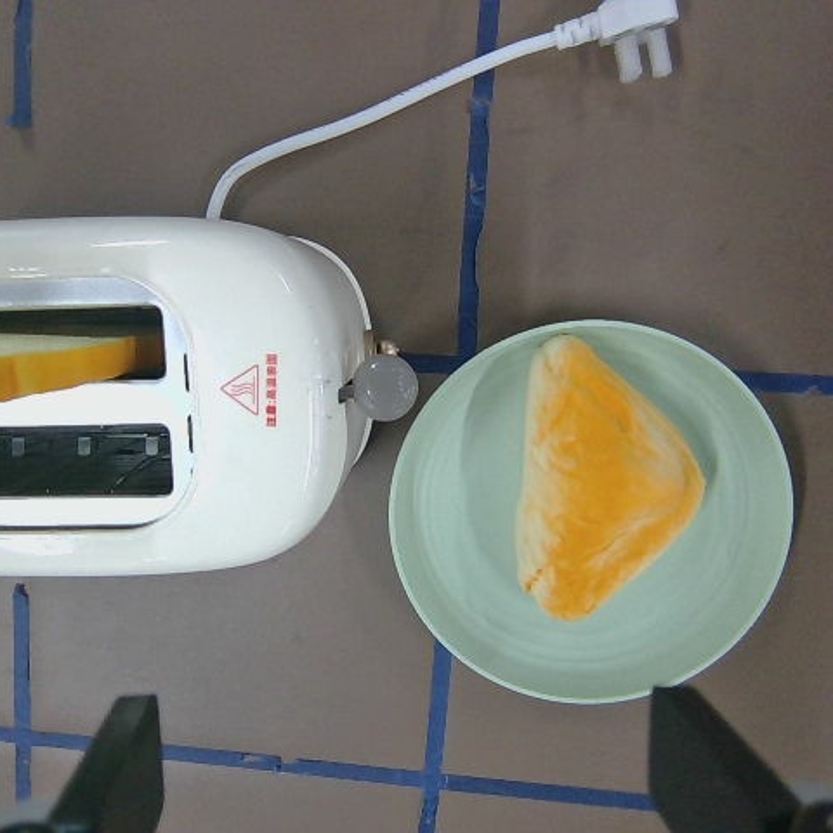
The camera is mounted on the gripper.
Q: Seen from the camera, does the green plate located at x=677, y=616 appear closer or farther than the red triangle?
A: Farther.
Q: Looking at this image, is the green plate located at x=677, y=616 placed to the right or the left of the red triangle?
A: Right.
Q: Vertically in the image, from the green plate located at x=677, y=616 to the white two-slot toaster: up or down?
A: Up.
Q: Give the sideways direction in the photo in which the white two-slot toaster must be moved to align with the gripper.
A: Right.
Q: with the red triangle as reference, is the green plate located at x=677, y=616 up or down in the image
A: Down.
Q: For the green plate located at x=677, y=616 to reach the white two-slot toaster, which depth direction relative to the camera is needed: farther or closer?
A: Closer.
